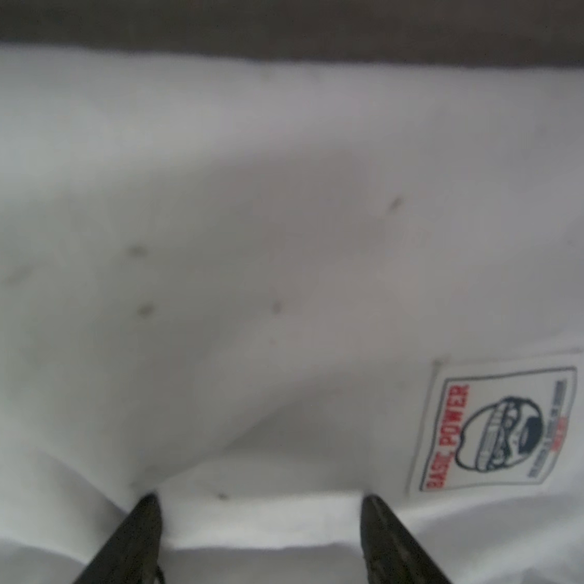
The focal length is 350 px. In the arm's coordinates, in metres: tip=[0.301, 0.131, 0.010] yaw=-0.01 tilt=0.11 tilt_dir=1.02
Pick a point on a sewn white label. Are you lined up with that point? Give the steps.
Sewn white label: pixel (498, 425)
Spot straight below the gripper: (276, 510)
Offset right in the image ≈ 0.057 m
Offset up in the image ≈ 0.025 m
Image right, in the arm's axes = (cos(yaw), sin(yaw)) = (cos(-0.01), sin(-0.01)) = (1.000, -0.010)
Image up, in the arm's axes = (-sin(yaw), cos(yaw)) = (0.010, 1.000)
Move = offset right × image right + offset up × image up = 0.057 × (1.000, -0.010) + 0.025 × (0.010, 1.000) = (0.057, 0.024) m
New position = tip + move = (0.301, 0.131) + (0.057, 0.024) = (0.358, 0.155) m
Distance to move = √(0.057² + 0.024²) = 0.062 m
Lined up (within 0.02 m)? 0.062 ≥ 0.02, so no
